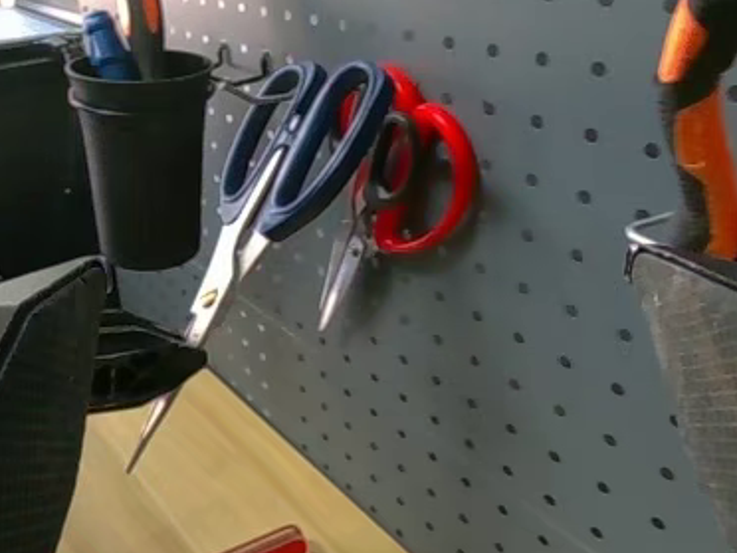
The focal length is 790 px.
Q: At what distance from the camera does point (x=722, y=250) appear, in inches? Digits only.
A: 8.5
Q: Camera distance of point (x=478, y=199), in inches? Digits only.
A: 13.2
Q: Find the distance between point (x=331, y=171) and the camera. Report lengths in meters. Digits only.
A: 0.294
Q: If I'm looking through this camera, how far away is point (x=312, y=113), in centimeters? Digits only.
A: 31.5
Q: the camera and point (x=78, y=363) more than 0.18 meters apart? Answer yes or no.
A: No.
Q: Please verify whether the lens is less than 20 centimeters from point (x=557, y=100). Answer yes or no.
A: No.
